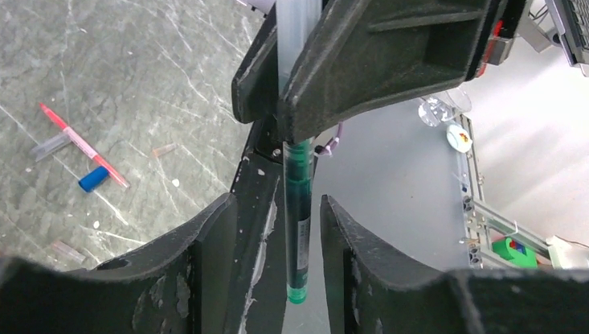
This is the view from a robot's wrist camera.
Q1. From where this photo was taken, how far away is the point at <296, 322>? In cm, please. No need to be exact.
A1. 46 cm

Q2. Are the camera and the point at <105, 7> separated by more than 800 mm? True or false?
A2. False

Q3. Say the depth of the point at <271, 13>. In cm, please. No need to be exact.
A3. 9 cm

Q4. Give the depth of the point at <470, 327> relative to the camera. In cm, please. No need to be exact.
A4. 3 cm

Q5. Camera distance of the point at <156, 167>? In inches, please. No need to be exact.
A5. 18 in

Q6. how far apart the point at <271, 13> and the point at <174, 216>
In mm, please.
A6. 391 mm

